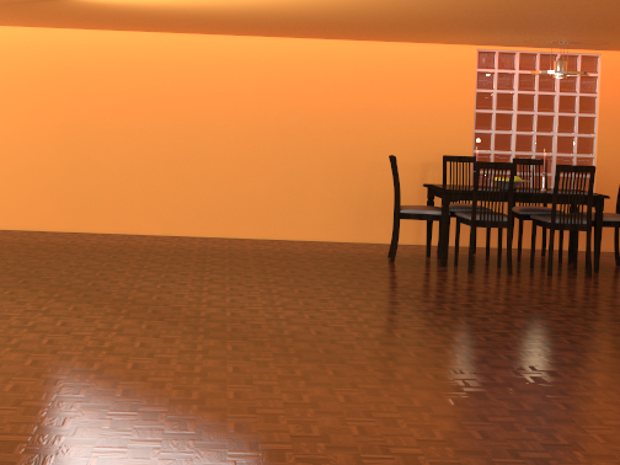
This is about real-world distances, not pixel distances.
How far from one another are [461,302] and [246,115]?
11.1ft

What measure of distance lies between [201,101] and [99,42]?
1.01 m

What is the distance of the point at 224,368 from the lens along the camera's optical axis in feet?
15.1

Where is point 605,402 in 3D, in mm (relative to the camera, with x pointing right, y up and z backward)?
(1145, -656, -4379)

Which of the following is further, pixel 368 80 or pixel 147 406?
pixel 368 80

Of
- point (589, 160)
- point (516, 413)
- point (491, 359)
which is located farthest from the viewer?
point (589, 160)

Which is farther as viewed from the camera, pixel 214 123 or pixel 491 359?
pixel 214 123

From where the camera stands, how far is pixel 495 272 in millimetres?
8018

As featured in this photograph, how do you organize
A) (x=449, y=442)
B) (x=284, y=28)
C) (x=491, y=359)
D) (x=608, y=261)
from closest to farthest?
(x=449, y=442), (x=491, y=359), (x=284, y=28), (x=608, y=261)

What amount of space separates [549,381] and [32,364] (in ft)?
7.05

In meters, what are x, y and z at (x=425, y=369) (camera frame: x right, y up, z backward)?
(0.49, -0.59, -4.79)

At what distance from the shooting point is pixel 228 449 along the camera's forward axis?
11.5ft

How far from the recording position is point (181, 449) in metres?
3.49

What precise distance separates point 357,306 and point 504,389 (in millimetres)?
1852

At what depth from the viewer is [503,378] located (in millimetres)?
4704

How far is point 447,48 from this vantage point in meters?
9.40

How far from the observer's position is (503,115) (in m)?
9.52

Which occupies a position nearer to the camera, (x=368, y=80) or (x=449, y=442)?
(x=449, y=442)

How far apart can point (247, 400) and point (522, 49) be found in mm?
6124

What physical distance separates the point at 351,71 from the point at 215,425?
5971 mm

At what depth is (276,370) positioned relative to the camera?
4618 millimetres

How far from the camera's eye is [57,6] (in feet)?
22.5

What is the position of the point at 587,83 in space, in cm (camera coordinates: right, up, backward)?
(240, 130, -955)
